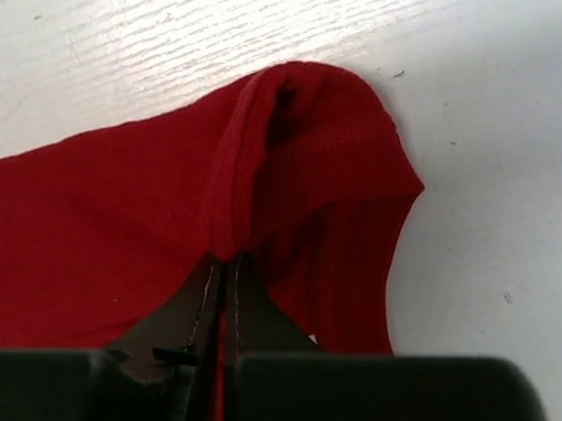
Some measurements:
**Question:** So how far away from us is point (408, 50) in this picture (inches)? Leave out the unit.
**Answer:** 6.2

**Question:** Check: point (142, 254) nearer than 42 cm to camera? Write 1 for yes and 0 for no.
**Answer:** 1

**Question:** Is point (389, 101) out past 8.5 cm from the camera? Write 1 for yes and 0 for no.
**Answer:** 1

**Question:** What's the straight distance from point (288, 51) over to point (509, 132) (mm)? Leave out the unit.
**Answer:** 72

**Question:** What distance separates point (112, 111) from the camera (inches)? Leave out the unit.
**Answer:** 7.0

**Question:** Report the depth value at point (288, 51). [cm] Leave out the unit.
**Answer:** 16.2

